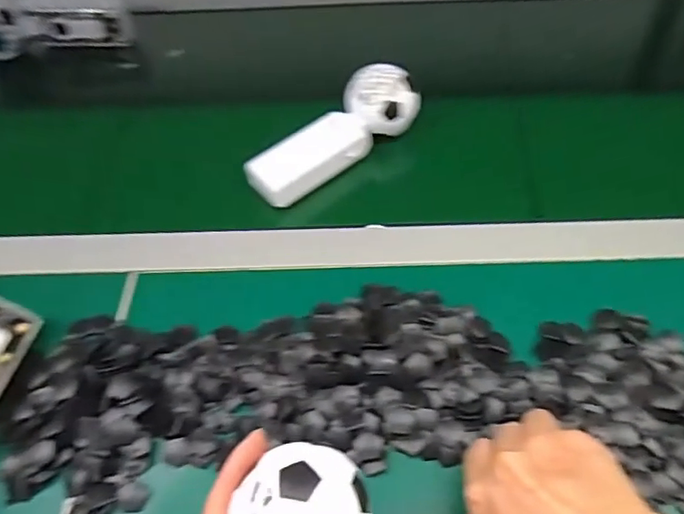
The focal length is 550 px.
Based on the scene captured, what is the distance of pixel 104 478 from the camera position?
35.9 centimetres

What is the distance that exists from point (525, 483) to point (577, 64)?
4.094 ft

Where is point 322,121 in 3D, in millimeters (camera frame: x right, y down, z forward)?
(-16, -123, 513)

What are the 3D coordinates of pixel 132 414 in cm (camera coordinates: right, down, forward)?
(-14.0, 10.6, 37.2)

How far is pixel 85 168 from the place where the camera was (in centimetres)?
64.8

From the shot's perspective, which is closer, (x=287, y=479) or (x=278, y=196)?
(x=287, y=479)

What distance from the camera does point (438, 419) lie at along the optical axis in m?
0.357

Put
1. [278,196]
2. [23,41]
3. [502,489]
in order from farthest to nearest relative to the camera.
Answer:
1. [23,41]
2. [278,196]
3. [502,489]

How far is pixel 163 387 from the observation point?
0.387 meters

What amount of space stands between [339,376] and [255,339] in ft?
0.250

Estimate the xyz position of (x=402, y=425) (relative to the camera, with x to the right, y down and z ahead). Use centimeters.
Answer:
(4.0, 11.1, 35.2)

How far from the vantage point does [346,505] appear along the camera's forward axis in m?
0.232

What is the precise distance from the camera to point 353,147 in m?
0.504

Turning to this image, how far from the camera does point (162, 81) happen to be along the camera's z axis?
0.727m

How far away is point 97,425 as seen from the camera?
1.217 feet

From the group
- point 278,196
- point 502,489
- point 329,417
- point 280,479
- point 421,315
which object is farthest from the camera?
point 278,196

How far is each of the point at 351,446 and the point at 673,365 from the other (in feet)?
0.746

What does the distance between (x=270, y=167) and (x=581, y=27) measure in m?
1.052

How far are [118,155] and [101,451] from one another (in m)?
0.416

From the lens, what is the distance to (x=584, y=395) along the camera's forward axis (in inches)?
13.98

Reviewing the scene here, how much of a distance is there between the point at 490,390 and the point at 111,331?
28.4 centimetres

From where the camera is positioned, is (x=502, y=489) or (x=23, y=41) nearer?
(x=502, y=489)

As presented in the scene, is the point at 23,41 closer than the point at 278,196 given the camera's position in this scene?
No
